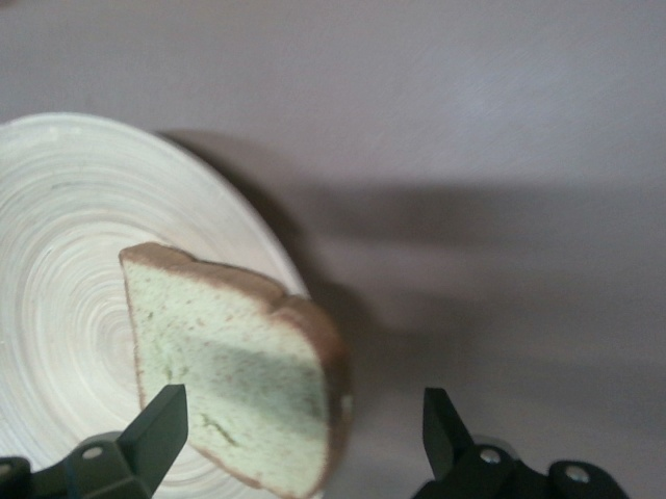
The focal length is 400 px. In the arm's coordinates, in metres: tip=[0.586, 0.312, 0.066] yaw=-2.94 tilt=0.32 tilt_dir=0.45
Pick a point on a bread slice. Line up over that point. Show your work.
Bread slice: at (260, 358)
Spot straight below the gripper: (317, 385)
Error right in the image ≈ -0.028 m
Error up in the image ≈ 0.007 m
Image right, in the arm's axes = (cos(yaw), sin(yaw)) = (cos(-2.94), sin(-2.94)) = (-0.980, -0.200)
Image up, in the arm's axes = (-sin(yaw), cos(yaw)) = (0.200, -0.980)
Move = error right * image right + error up * image up = -0.028 * (-0.980, -0.200) + 0.007 * (0.200, -0.980) = (0.029, -0.001) m
New position = tip + move = (0.586, 0.312) + (0.029, -0.001) = (0.615, 0.311) m
Length of the move = sqrt(0.029^2 + (-0.001)^2) = 0.029 m
Lined up already (within 0.02 m)? 0.029 >= 0.02, so no
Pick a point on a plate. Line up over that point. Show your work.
Plate: at (94, 186)
Spot straight below the gripper: (317, 385)
Error right in the image ≈ -0.135 m
Error up in the image ≈ 0.084 m
Image right, in the arm's axes = (cos(yaw), sin(yaw)) = (cos(-2.94), sin(-2.94)) = (-0.980, -0.200)
Image up, in the arm's axes = (-sin(yaw), cos(yaw)) = (0.200, -0.980)
Move = error right * image right + error up * image up = -0.135 * (-0.980, -0.200) + 0.084 * (0.200, -0.980) = (0.149, -0.055) m
New position = tip + move = (0.586, 0.312) + (0.149, -0.055) = (0.735, 0.257) m
Length of the move = sqrt(0.149^2 + (-0.055)^2) = 0.159 m
Lined up already (within 0.02 m)? 0.159 >= 0.02, so no
